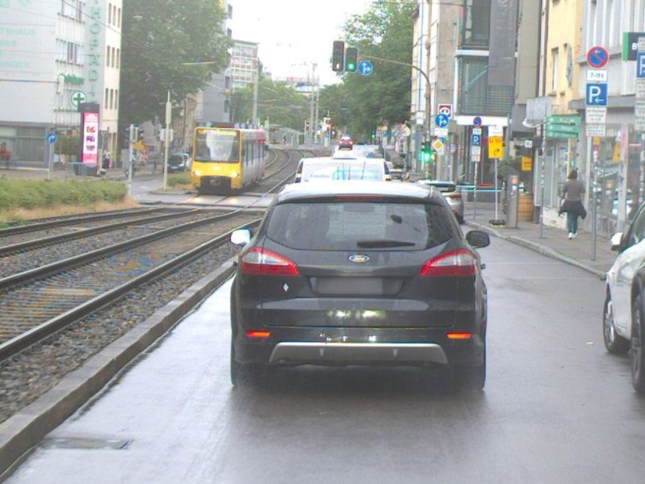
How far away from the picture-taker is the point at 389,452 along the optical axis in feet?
45.7

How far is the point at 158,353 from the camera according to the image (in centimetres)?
2084

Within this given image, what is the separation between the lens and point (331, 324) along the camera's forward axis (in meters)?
16.6

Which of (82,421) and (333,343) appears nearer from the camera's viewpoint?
(82,421)

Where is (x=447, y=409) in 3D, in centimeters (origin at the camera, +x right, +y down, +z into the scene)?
(82, 109, 1652)

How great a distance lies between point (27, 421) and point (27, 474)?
6.49 feet

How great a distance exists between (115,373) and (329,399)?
1.81m

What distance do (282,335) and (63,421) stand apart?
7.96 feet

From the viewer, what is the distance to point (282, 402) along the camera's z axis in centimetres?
1657

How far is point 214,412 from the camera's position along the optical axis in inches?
653

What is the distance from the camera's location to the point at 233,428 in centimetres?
1493

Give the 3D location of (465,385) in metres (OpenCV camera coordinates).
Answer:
(0.95, 0.94, 16.73)

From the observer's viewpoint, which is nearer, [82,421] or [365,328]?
[82,421]

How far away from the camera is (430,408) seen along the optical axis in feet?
54.3

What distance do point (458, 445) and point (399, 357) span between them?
2276mm

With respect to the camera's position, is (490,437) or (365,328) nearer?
(490,437)

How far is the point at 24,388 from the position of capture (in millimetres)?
17090

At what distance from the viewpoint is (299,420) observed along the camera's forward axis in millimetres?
15855

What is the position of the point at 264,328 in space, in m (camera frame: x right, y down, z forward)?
(-0.39, 0.57, 16.71)

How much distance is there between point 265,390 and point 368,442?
8.83ft

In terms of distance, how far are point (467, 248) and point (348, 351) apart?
3.38ft
